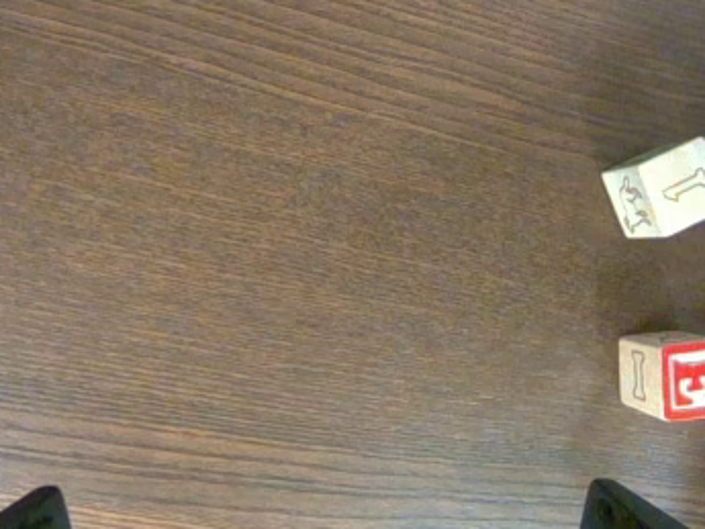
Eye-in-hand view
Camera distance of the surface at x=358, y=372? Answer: about 27.5 cm
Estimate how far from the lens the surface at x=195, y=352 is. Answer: about 26.5 cm
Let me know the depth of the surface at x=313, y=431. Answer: about 27.2 cm
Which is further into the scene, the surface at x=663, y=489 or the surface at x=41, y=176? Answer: the surface at x=663, y=489
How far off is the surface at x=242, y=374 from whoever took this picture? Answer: about 26.8 cm
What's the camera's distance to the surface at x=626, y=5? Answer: about 28.9 cm
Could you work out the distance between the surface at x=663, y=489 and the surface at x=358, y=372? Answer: about 14.8 cm
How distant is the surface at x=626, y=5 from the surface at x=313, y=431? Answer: about 22.4 cm
